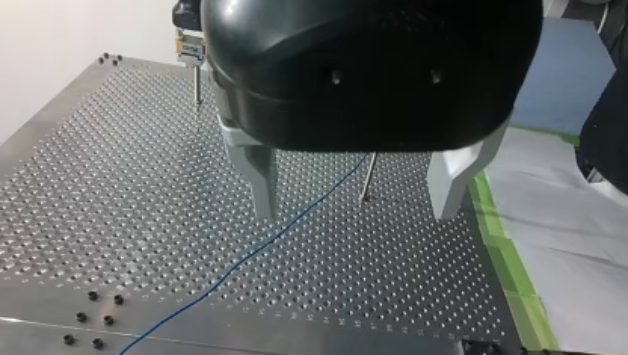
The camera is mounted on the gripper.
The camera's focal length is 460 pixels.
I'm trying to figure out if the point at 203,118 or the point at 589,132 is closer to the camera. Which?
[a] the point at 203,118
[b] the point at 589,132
a
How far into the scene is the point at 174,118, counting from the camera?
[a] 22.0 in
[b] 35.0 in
b
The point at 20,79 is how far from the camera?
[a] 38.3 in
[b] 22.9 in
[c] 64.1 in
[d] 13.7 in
c
